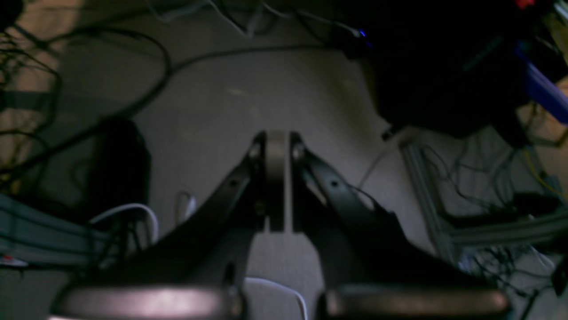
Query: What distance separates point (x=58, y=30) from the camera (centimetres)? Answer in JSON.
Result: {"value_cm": 46.2}
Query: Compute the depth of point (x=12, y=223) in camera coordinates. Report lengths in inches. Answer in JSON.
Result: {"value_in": 11.7}
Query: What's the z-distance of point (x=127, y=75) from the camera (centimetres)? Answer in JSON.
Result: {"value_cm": 46.7}
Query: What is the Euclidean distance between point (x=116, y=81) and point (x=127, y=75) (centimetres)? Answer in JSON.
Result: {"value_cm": 2.3}
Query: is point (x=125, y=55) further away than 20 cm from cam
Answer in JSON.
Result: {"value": true}
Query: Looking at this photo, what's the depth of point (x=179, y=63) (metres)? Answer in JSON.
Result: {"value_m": 0.503}
